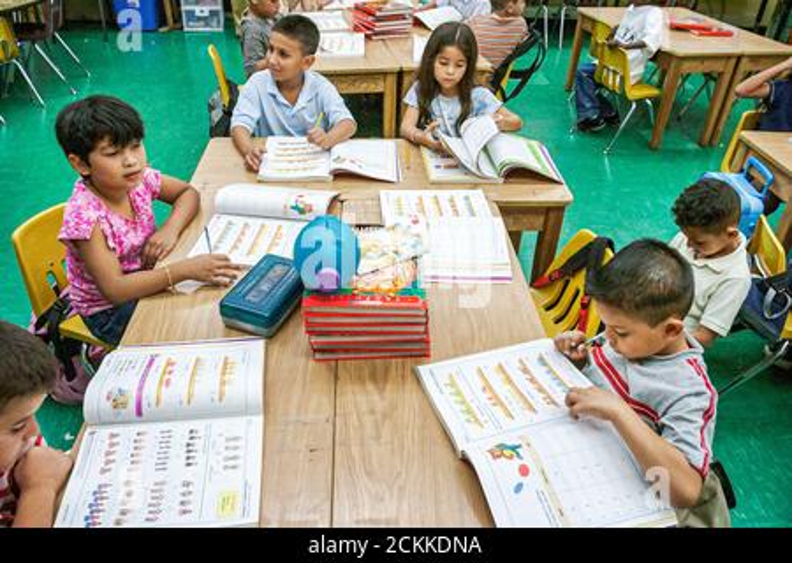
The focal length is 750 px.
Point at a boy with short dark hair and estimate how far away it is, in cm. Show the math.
Position in the image: (653, 377)
Edge pixels: (622, 250), (692, 525)
Size in the image = sqrt((692 - 622)**2 + (525 - 250)**2) = 284 px
True size ~ 51.9 cm
Depth = focal length * true size / size in the image = 750 * 51.9 / 284 = 137.1 cm
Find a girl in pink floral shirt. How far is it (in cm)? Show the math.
Position in the image: (122, 219)
Edge pixels: (95, 95), (120, 340)
Size in the image = sqrt((120 - 95)**2 + (340 - 95)**2) = 246 px
True size ~ 57.4 cm
Depth = focal length * true size / size in the image = 750 * 57.4 / 246 = 175.0 cm
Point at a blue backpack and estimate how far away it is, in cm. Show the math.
Position in the image: (748, 192)
Edge pixels: (747, 160), (750, 236)
Size in the image = sqrt((750 - 747)**2 + (236 - 160)**2) = 76 px
True size ~ 24.4 cm
Depth = focal length * true size / size in the image = 750 * 24.4 / 76 = 240.8 cm
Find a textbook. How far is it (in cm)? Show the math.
Position in the image: (537, 442)
Edge pixels: (442, 361), (671, 525)
Size in the image = sqrt((671 - 442)**2 + (525 - 361)**2) = 282 px
True size ~ 48.7 cm
Depth = focal length * true size / size in the image = 750 * 48.7 / 282 = 129.5 cm
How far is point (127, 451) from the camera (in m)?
1.29
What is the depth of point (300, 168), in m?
2.19
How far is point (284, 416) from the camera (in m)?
1.37
